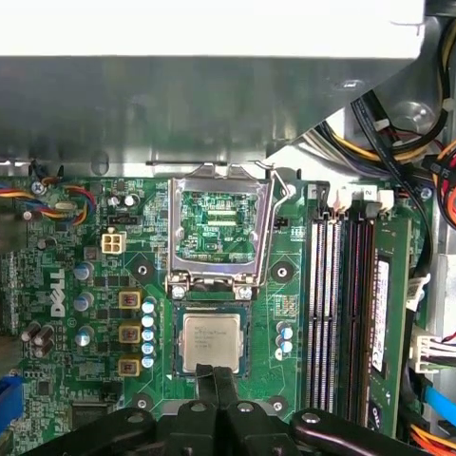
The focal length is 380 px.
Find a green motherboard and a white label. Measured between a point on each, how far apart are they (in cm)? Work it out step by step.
Green motherboard: pixel (84, 294), depth ~ 20.3 cm
White label: pixel (384, 266), depth ~ 18.1 cm
Gap in the image plane ~ 15.3 cm
Depth gap = 20.3 - 18.1 = 2.2 cm
Distance = sqrt(gap in the image plane**2 + depth gap**2) = sqrt(15.3**2 + 2.2**2) = 15.5 cm
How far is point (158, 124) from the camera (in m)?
0.110
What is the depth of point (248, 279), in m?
0.201
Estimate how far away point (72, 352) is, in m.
0.207
